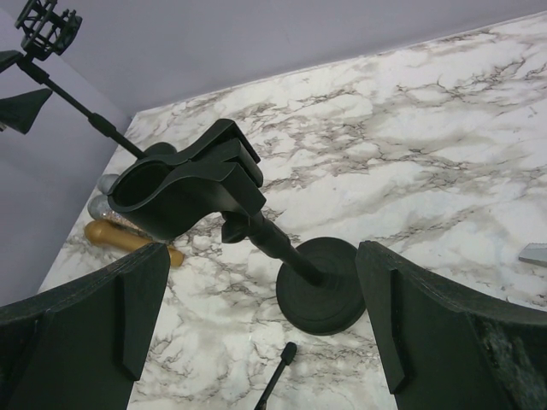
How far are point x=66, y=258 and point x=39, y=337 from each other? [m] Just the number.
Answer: 0.704
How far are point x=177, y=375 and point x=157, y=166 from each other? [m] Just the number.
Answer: 0.304
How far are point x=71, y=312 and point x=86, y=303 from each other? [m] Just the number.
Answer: 0.006
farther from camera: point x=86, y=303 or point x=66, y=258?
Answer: point x=66, y=258
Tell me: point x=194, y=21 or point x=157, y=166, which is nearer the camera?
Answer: point x=157, y=166
